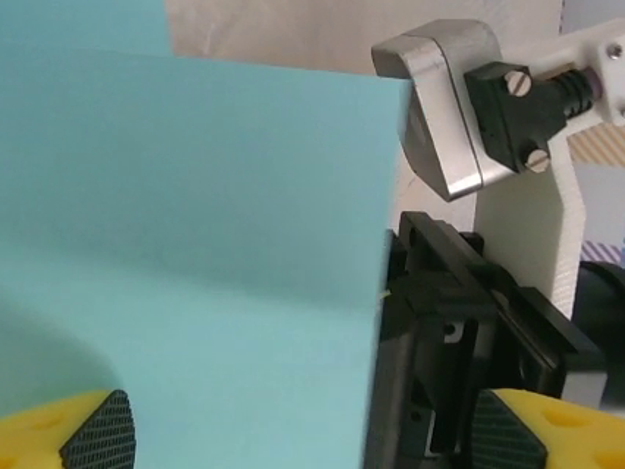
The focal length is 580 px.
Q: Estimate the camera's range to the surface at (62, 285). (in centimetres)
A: 9.0 cm
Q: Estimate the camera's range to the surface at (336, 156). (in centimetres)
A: 7.7 cm
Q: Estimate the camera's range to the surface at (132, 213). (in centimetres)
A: 8.4 cm
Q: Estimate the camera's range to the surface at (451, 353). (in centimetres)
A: 14.3 cm
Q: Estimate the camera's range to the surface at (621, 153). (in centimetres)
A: 59.2 cm
